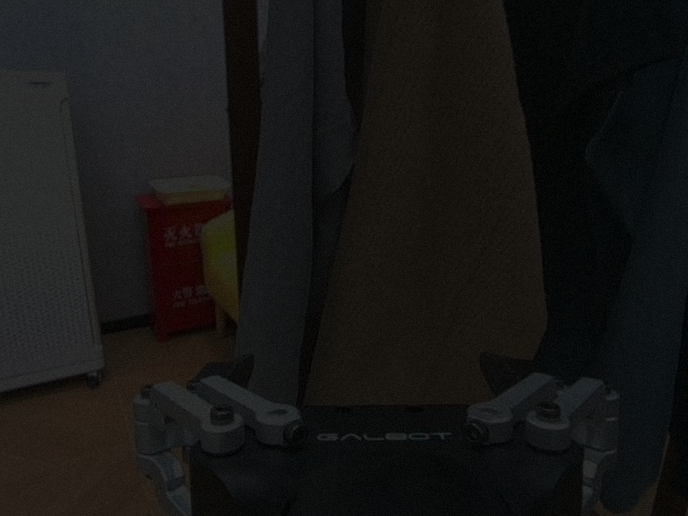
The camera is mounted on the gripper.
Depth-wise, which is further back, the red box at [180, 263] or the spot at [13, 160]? red box at [180, 263]
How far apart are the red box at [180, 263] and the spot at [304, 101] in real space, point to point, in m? 1.76
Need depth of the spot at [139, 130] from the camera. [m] 1.94
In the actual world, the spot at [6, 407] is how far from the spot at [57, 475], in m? 0.44
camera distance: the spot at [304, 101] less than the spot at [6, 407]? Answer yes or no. yes
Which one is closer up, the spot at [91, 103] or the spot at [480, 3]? spot at [480, 3]
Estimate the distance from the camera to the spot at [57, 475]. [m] 1.26
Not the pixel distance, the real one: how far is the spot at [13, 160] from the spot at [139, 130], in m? 0.63
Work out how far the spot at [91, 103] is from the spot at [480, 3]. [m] 1.90
